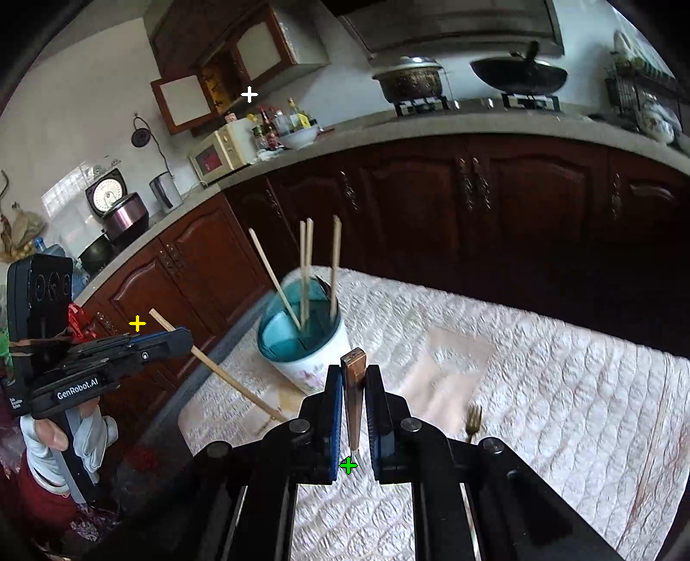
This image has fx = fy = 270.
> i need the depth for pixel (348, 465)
11.4 in
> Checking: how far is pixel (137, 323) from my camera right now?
38.0 in
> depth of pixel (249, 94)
40.3 in
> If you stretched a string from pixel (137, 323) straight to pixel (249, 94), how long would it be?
51.6 in
